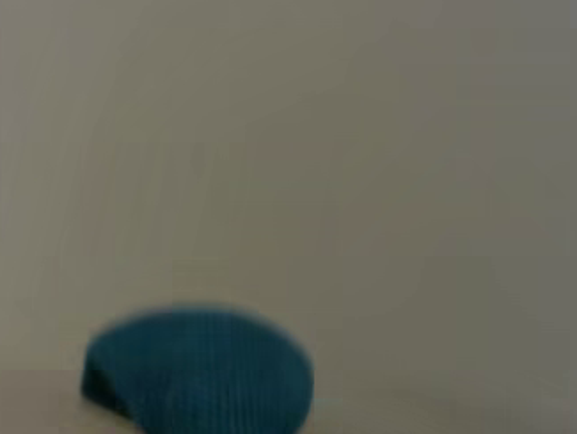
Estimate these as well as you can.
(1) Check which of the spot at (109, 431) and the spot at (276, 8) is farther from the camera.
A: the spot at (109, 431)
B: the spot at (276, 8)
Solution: A: the spot at (109, 431)
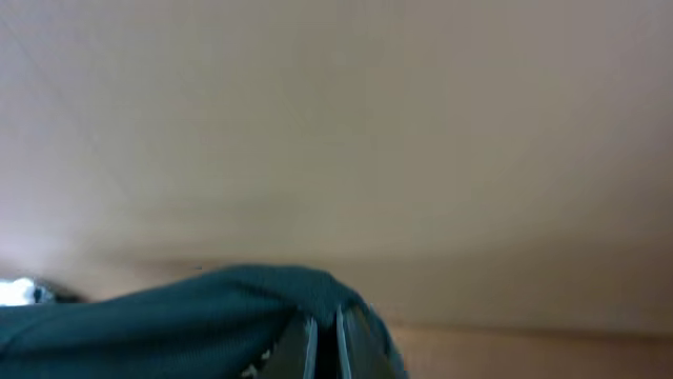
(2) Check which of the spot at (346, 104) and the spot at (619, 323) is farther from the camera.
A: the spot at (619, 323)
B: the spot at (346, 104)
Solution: A: the spot at (619, 323)
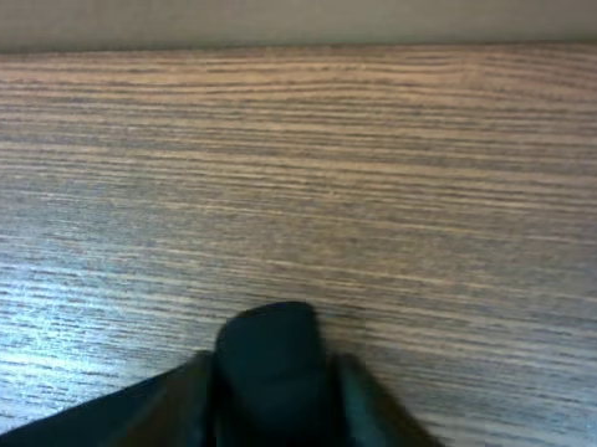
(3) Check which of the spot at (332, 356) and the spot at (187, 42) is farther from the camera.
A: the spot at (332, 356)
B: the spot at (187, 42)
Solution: B: the spot at (187, 42)
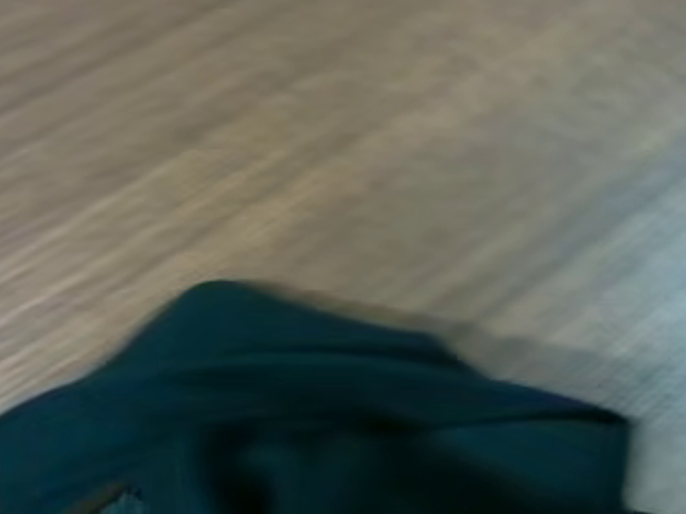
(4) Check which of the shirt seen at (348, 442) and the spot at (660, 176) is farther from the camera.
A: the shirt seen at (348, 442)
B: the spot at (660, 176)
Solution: B: the spot at (660, 176)
